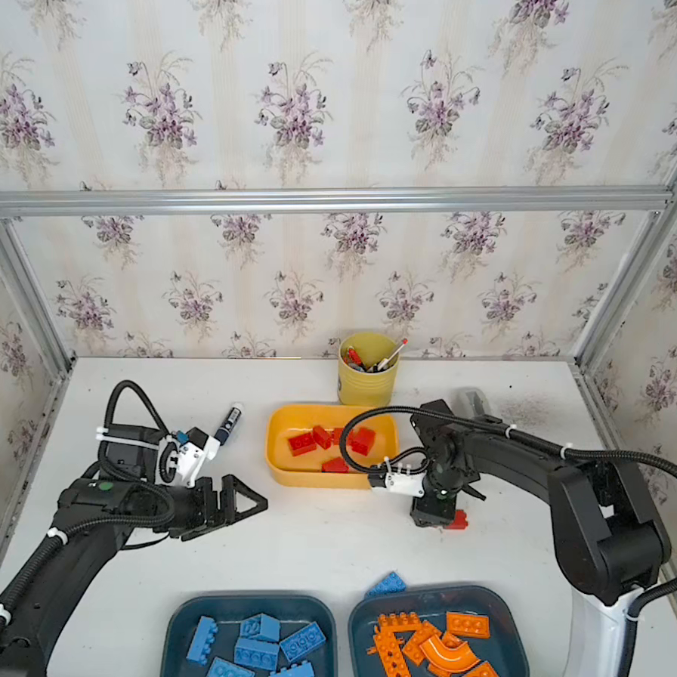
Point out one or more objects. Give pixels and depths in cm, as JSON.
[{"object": "blue lego brick flat", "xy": [206, 630], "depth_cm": 82.2}, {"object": "orange lego brick pair", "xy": [476, 626], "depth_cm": 85.2}, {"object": "blue sloped lego brick", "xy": [257, 626], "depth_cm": 82.3}, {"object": "blue long lego brick", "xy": [259, 653], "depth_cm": 80.7}, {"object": "orange curved lego piece", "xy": [441, 656], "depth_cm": 80.9}, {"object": "red lego brick", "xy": [301, 445], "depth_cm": 106.3}]
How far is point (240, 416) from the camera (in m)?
1.12
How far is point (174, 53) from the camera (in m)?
0.83
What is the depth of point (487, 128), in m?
0.92
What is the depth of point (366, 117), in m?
0.91
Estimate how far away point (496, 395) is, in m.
1.17
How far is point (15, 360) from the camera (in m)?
1.09
